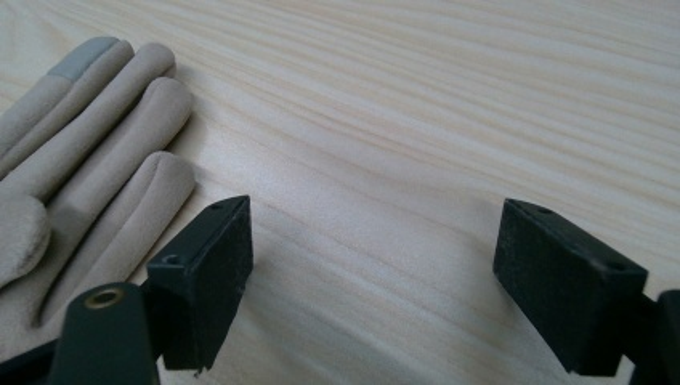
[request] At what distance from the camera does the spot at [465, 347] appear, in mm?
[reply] approx. 97 millimetres
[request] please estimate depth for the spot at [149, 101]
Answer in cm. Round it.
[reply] approx. 13 centimetres
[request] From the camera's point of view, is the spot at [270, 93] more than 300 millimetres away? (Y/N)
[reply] N
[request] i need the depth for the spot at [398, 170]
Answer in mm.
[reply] approx. 125 millimetres
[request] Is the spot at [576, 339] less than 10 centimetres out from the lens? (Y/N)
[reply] Y
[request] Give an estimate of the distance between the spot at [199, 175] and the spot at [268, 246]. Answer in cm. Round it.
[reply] approx. 4 centimetres
